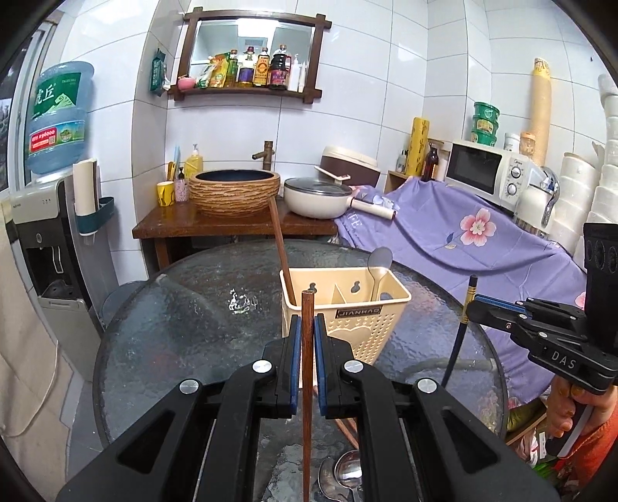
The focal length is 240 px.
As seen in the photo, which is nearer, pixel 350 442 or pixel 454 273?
pixel 350 442

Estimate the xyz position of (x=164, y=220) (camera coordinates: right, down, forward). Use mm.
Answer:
(-561, -152, 795)

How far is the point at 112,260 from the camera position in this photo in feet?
2.52

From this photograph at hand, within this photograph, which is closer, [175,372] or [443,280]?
[175,372]

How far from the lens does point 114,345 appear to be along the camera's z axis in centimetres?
28.5

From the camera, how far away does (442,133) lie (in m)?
1.07

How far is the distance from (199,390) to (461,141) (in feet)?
4.21

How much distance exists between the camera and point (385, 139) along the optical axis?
1.25 meters

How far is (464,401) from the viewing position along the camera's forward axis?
0.893ft

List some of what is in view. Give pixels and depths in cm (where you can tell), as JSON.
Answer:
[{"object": "basin", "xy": [236, 191], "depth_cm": 77.9}, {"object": "round glass table", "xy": [185, 321]}, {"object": "clear spoon", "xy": [379, 267]}, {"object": "upright brown chopstick", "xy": [308, 386], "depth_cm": 12.3}, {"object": "water dispenser", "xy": [46, 239]}, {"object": "white pan", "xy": [321, 197], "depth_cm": 84.9}]

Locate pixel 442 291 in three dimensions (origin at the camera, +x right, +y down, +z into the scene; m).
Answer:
(0.361, 0.085, 0.564)

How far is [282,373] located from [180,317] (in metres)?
0.39

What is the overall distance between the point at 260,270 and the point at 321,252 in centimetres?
20.2

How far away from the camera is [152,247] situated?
0.87m

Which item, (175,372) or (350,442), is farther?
(175,372)

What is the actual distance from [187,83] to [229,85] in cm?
20.5

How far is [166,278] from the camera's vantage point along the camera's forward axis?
0.48m

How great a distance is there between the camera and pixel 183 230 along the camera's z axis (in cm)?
75.9
